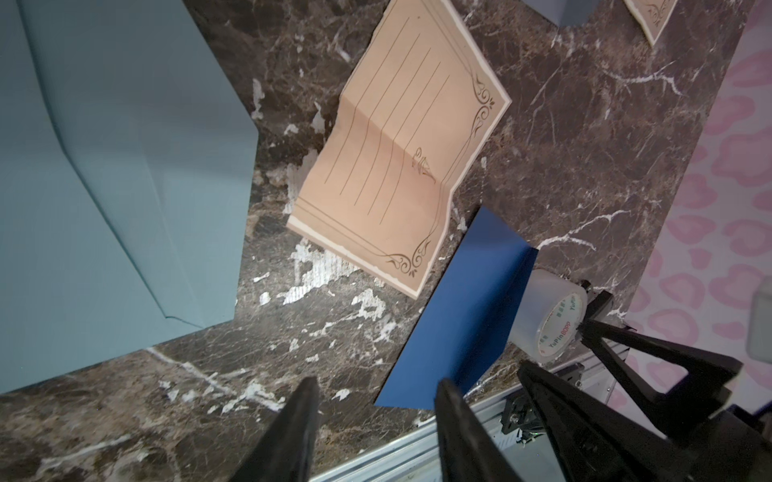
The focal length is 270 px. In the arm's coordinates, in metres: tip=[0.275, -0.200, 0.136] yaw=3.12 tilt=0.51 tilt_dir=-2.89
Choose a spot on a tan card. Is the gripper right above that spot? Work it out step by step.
Tan card: pixel (652, 17)
Going straight down, the gripper lands at: (297, 262)
Gap right in the picture ≈ 0.386 m
Gap up in the picture ≈ 0.194 m
Picture right, in the arm's axes = (cos(yaw), sin(yaw)) = (cos(3.12), sin(3.12)) = (-1.000, 0.022)
Picture up, in the arm's axes = (-sin(yaw), cos(yaw)) = (-0.022, -1.000)
Move = gap right × picture right + gap up × picture up = 0.386 × (-1.000, 0.022) + 0.194 × (-0.022, -1.000) = (-0.390, -0.186) m
Target = tip + move = (0.275, -0.200) + (-0.390, -0.186) = (-0.115, -0.386) m
Length of the move = √((-0.390)² + (-0.186)²) = 0.432 m
Lined up (within 0.02 m)? 0.432 ≥ 0.02, so no
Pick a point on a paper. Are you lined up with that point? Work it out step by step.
Paper: pixel (424, 99)
Going straight down, the gripper lands at: (297, 262)
Gap right in the picture ≈ 0.104 m
Gap up in the picture ≈ 0.106 m
Picture right, in the arm's axes = (cos(yaw), sin(yaw)) = (cos(3.12), sin(3.12)) = (-1.000, 0.022)
Picture up, in the arm's axes = (-sin(yaw), cos(yaw)) = (-0.022, -1.000)
Move = gap right × picture right + gap up × picture up = 0.104 × (-1.000, 0.022) + 0.106 × (-0.022, -1.000) = (-0.106, -0.104) m
Target = tip + move = (0.275, -0.200) + (-0.106, -0.104) = (0.169, -0.304) m
Length of the move = √((-0.106)² + (-0.104)²) = 0.148 m
Lined up (within 0.02 m)? 0.148 ≥ 0.02, so no
